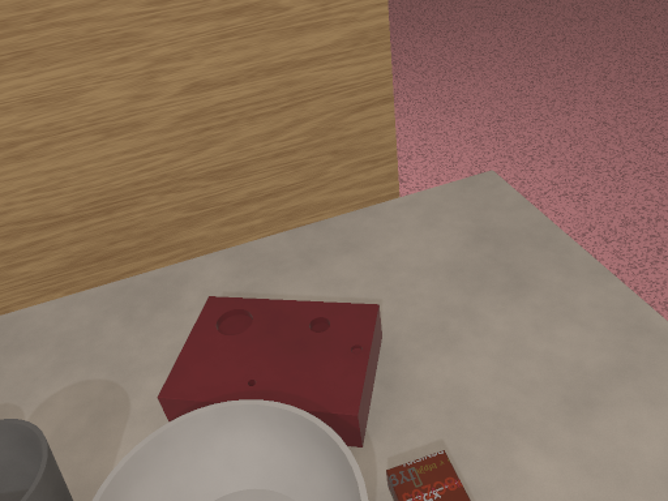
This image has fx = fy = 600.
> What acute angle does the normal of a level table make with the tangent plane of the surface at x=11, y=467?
Approximately 7 deg.
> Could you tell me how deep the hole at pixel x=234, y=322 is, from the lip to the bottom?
Approximately 0.7 centimeters.
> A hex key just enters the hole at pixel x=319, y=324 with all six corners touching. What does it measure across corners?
Approximately 1.7 centimeters.
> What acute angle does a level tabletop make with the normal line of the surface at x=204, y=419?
Approximately 4 deg.
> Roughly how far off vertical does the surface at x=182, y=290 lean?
Approximately 90 deg.
